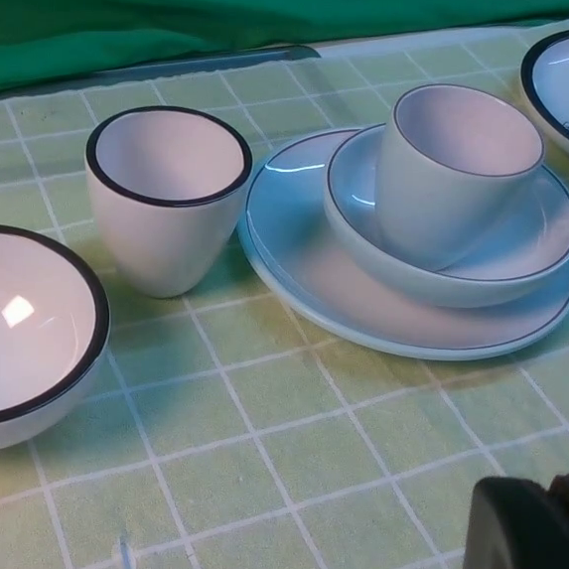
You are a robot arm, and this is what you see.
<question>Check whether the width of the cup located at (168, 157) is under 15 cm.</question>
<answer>yes</answer>
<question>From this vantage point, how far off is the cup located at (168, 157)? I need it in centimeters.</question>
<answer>approximately 43.9 cm</answer>
